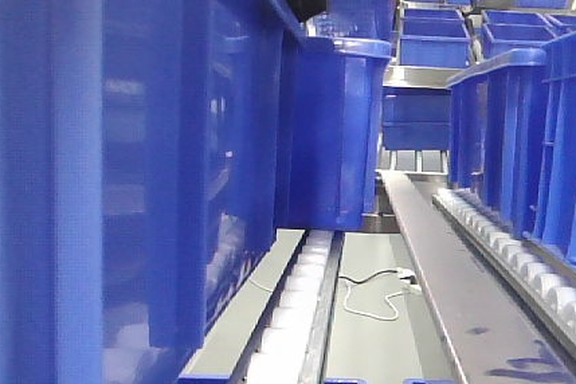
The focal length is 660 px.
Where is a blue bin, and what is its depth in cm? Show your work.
Pixel: (324, 191)
Opposite edges: (319, 227), (341, 39)
Apparent span = √((341 − 319)² + (227 − 39)²) = 189 px
Real span ≈ 17.2 cm
Distance from the camera = focal length × real span / apparent span = 660 × 17.2 / 189 = 60.1 cm
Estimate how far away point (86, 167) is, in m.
0.157
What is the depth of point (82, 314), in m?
0.165
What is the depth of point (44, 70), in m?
0.147
